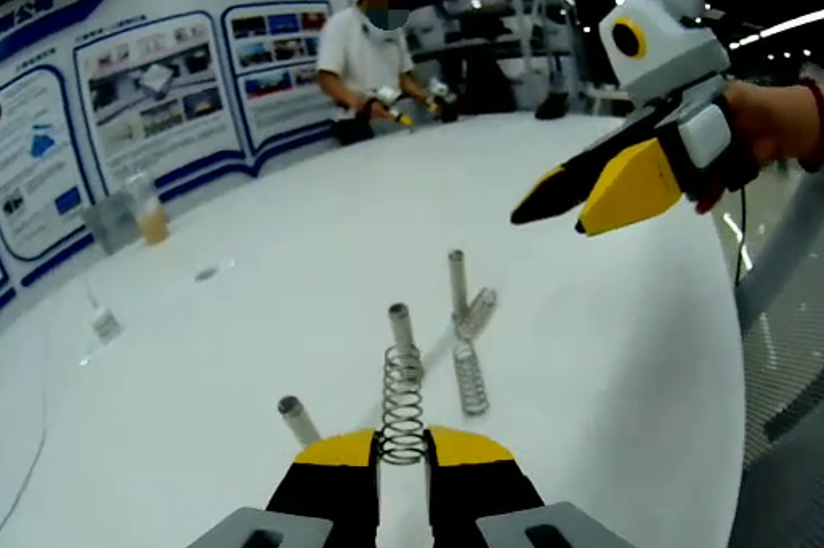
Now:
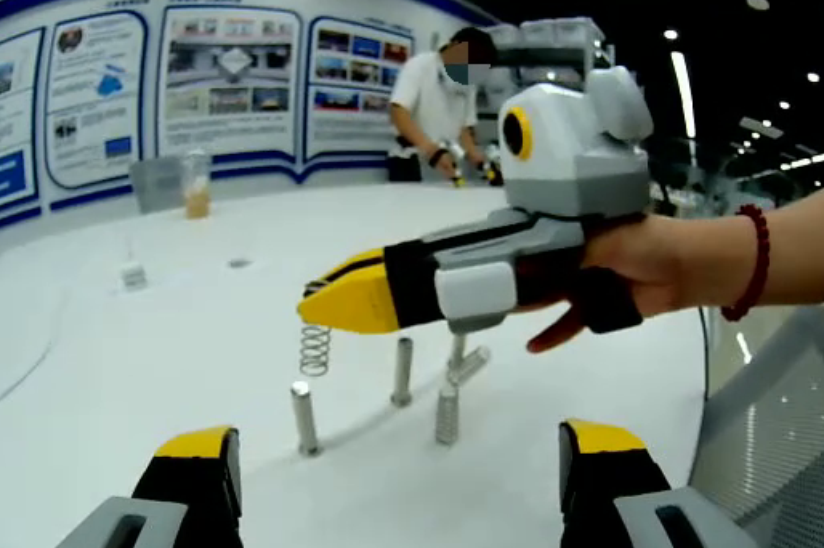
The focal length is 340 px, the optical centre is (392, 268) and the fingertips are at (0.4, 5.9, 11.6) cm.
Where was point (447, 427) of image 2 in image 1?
[473, 394]
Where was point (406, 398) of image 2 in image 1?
[418, 372]
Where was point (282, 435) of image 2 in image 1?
[287, 452]
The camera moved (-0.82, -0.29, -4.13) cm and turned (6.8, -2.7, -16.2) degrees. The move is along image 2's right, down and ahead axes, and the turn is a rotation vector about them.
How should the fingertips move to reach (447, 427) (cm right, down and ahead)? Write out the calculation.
Match in image 1: (473, 394)
Lens distortion: too large to triangulate
Depth by eye ≈ 22.2 cm
Right of the camera ≈ 3.9 cm
Down from the camera ≈ 11.4 cm
Offset = (right, down, depth) - fingertips = (3.9, 11.4, 22.2) - (0.4, 5.9, 11.6) = (3.5, 5.5, 10.6) cm
Between the fingers? no
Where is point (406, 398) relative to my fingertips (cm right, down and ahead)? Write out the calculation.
Match in image 1: (418, 372)
Lens distortion: too large to triangulate
Depth by eye ≈ 25.0 cm
Right of the camera ≈ 1.1 cm
Down from the camera ≈ 10.0 cm
Offset = (right, down, depth) - fingertips = (1.1, 10.0, 25.0) - (0.4, 5.9, 11.6) = (0.7, 4.1, 13.4) cm
Between the fingers? no
